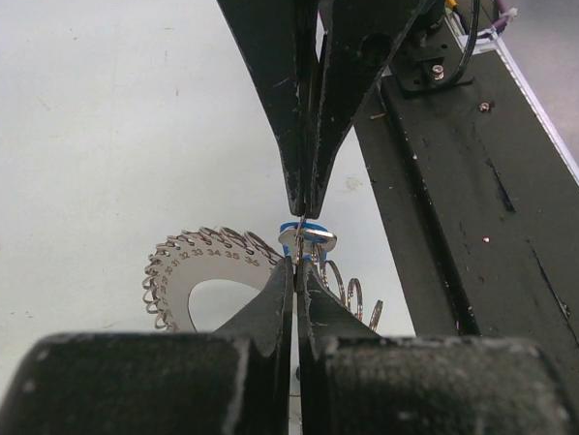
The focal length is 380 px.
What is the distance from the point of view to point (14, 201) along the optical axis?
34.6 centimetres

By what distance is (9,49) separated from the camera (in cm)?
44.3

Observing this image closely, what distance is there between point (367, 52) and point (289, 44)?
1.9 cm

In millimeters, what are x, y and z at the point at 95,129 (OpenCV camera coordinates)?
(-191, -87, 376)

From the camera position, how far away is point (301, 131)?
117mm

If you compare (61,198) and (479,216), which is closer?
(479,216)

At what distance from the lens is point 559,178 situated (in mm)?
302

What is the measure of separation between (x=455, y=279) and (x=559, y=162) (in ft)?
0.46

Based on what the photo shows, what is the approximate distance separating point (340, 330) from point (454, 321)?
0.740ft

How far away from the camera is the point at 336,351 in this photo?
35mm

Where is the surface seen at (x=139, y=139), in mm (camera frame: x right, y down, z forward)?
(-142, -74, 364)

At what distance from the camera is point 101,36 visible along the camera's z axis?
43.9 cm

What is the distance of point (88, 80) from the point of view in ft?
1.34

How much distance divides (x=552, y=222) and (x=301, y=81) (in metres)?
0.27

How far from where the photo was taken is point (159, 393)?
0.03 m

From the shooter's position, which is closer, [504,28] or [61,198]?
[61,198]

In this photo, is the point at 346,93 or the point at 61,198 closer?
the point at 346,93

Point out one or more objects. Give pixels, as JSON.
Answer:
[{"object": "blue key", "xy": [311, 237]}]
